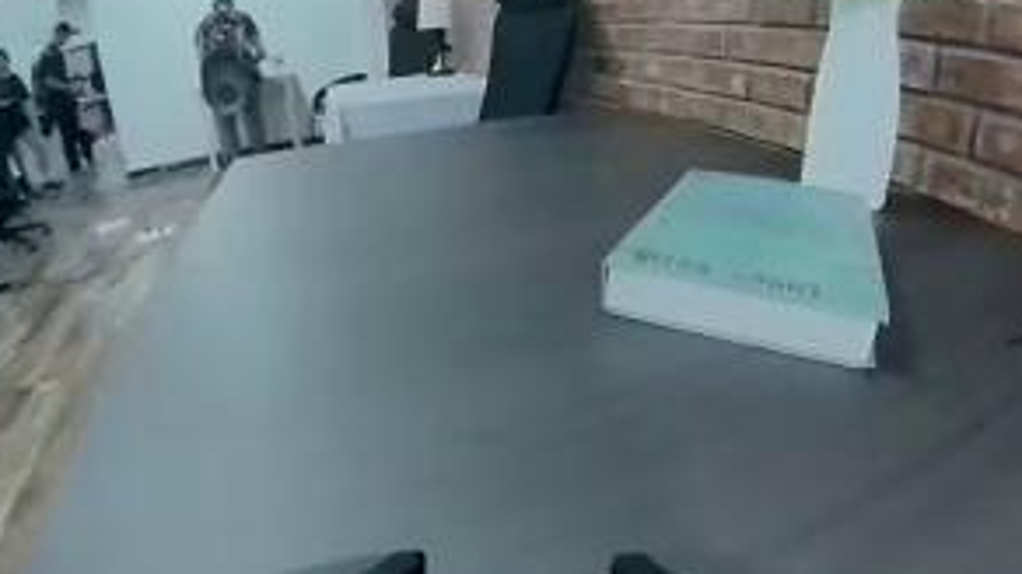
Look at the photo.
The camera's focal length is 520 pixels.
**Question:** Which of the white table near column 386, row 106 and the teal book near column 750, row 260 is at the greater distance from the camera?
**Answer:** the white table

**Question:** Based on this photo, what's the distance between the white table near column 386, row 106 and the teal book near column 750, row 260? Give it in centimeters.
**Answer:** 142.9 centimeters

